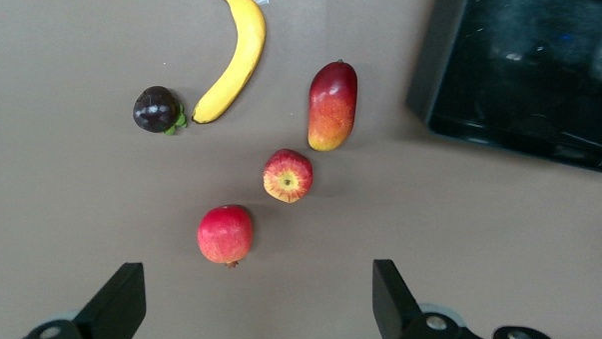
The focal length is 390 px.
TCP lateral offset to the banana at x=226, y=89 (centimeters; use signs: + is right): -6.9
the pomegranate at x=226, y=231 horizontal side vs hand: left
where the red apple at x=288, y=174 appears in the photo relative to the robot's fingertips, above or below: above
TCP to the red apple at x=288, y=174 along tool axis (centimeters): 34.2
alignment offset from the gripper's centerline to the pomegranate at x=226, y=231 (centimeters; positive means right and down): -7.1, 11.5
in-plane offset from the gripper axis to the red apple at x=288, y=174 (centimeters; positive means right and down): 1.3, 3.5
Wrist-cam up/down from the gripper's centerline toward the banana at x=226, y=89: up
